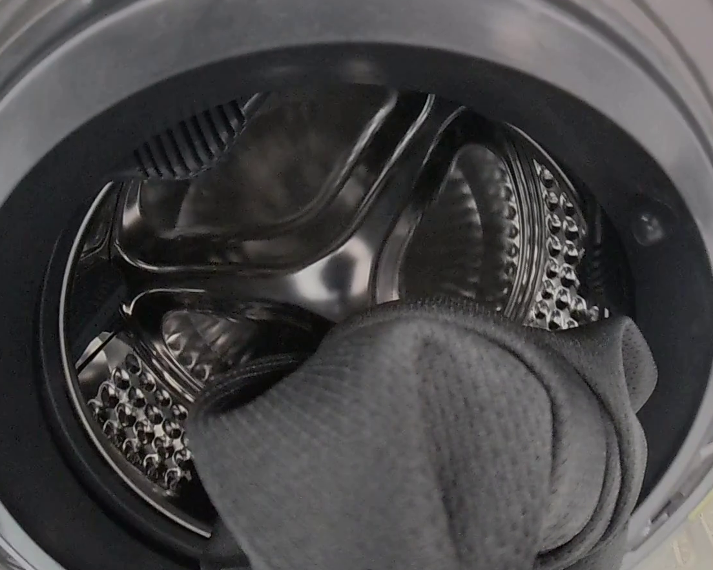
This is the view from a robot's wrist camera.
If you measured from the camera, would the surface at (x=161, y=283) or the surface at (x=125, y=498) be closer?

The surface at (x=125, y=498).

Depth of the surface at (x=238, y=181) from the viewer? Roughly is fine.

About 330 mm.

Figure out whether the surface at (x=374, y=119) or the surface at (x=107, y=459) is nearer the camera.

The surface at (x=107, y=459).

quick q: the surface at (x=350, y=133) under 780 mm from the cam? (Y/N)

Y.

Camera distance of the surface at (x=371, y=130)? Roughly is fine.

About 326 mm.

